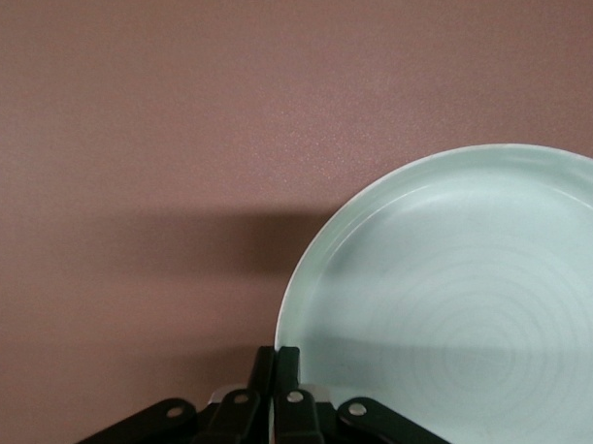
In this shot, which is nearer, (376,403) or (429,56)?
(376,403)

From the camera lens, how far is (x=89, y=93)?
6.66 inches

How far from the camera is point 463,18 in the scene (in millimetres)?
157

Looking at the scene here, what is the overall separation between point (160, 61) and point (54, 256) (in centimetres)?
10.3

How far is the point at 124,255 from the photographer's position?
0.570ft

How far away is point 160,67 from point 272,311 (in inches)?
4.72

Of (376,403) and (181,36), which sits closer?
(376,403)

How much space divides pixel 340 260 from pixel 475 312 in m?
0.064

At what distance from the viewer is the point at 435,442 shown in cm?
9.4

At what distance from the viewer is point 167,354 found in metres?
0.176

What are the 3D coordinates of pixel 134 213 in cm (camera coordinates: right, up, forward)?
(-7.4, 0.4, 17.2)

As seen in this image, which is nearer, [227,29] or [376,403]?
[376,403]

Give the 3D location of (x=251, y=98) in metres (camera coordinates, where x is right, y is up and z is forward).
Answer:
(-0.019, 0.054, 0.165)

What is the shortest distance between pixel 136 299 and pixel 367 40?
15.5cm

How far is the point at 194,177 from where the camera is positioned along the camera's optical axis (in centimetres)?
16.9

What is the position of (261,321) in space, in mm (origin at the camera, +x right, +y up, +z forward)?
(-16, -46, 172)

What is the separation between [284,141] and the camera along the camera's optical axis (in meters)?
0.165

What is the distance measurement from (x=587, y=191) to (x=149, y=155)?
185mm

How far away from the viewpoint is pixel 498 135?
159 mm

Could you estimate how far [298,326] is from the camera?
0.162 metres

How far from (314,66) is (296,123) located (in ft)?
0.083
